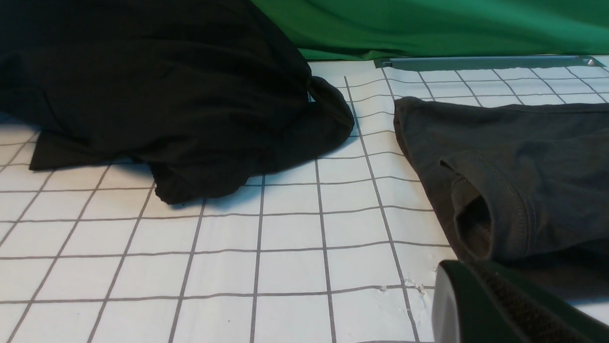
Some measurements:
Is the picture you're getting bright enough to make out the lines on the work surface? Yes, they're clearly visible
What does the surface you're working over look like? It's a flat white surface marked with a grid of dark lines.
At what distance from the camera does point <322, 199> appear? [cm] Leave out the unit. 37
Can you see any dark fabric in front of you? Yes, there is
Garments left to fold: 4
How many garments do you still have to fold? 4 garments
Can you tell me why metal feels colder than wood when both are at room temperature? Metal conducts heat away from your skin faster than wood does.
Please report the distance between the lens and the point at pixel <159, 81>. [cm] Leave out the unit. 36
